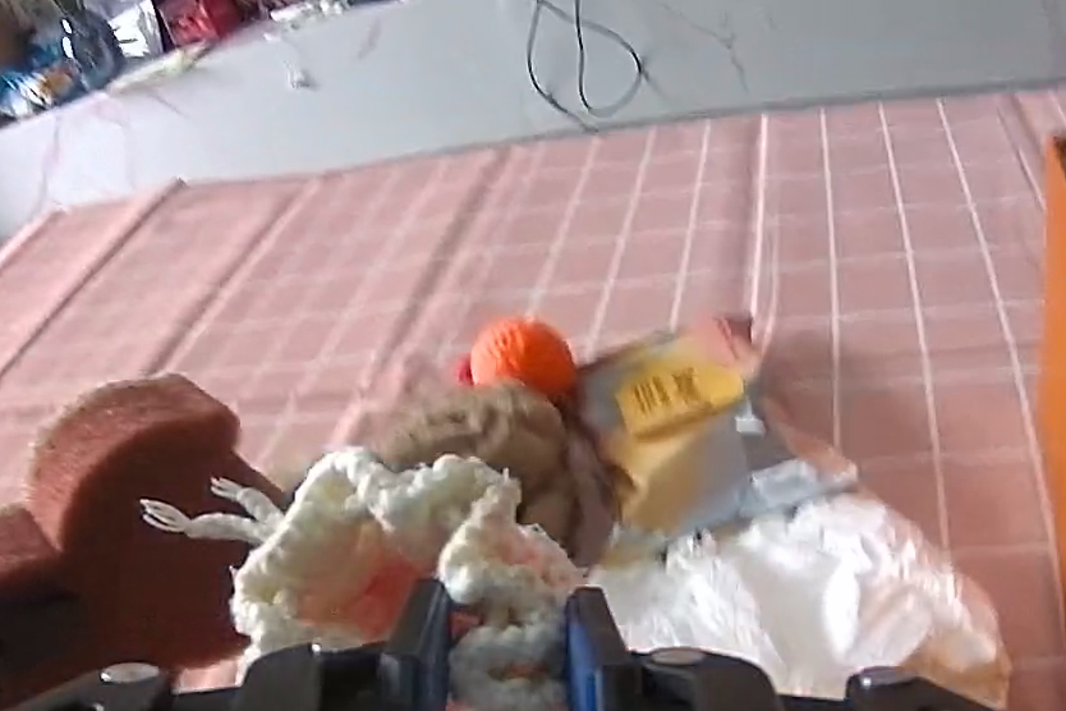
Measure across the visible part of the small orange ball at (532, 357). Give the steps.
Real span ≈ 4.5 cm
Edges: (473, 343), (578, 369)
Span in pixels = √((578 − 473)² + (369 − 343)²) = 108 px
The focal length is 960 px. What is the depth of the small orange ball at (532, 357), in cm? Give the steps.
Depth = focal length × real span / span in pixels = 960 × 4.5 / 108 = 40.0 cm
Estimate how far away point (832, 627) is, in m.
0.246
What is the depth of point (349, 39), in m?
1.691
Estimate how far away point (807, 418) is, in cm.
37.3
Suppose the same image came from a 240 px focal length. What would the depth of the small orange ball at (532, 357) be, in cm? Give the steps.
Depth = focal length × real span / span in pixels = 240 × 4.5 / 108 = 10.0 cm
